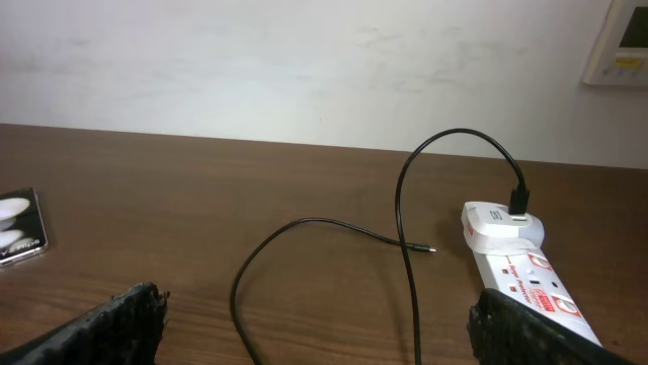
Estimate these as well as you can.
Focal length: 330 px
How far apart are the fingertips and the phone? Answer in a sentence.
From the end effector fingertips to the phone it is 43.6 cm.
